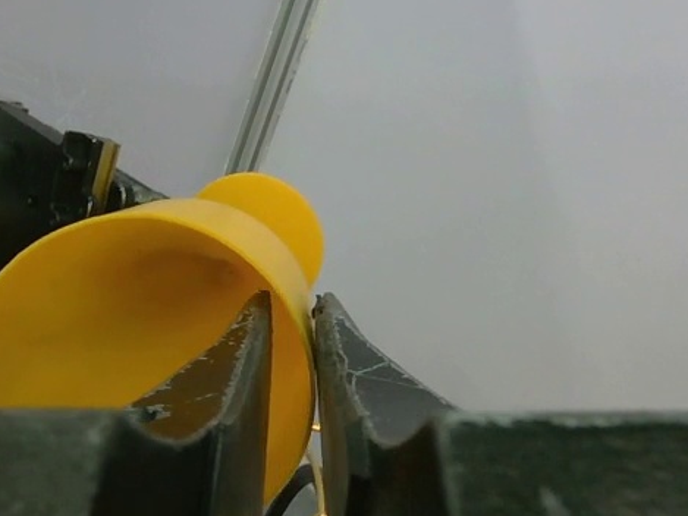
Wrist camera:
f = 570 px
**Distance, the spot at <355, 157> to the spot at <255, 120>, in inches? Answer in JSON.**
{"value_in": 6.0}

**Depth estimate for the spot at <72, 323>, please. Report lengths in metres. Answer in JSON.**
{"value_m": 0.156}

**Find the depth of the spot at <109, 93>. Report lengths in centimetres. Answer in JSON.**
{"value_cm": 57.2}

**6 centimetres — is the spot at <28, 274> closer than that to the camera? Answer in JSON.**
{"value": false}

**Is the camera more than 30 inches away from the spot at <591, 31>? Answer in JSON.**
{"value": false}

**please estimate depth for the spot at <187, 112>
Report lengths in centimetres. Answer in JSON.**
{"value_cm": 65.9}

